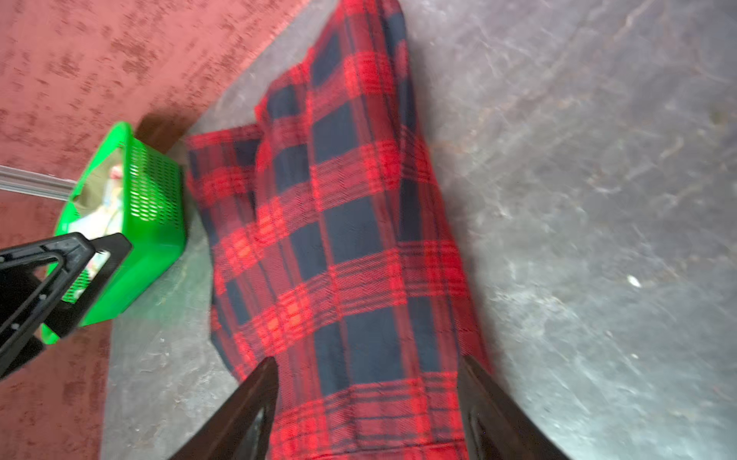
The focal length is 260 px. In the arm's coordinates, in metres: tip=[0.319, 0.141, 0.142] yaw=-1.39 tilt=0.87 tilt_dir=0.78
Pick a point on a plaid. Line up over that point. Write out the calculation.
Plaid: pixel (341, 288)
Where the gripper would land: (440, 332)
Error right in the image ≈ -0.070 m
Error up in the image ≈ 0.027 m
Image right, in the arm's axes = (cos(yaw), sin(yaw)) = (cos(-1.39), sin(-1.39)) = (0.180, -0.984)
Image up, in the arm's axes = (-sin(yaw), cos(yaw)) = (0.984, 0.180)
Move = error right · image right + error up · image up = -0.070 · (0.180, -0.984) + 0.027 · (0.984, 0.180) = (0.014, 0.074) m
Goal = tip + move = (0.319, 0.141) + (0.014, 0.074) = (0.333, 0.215) m
Distance to move = √(0.014² + 0.074²) = 0.075 m
Already lined up (within 0.02 m)? 0.075 ≥ 0.02, so no
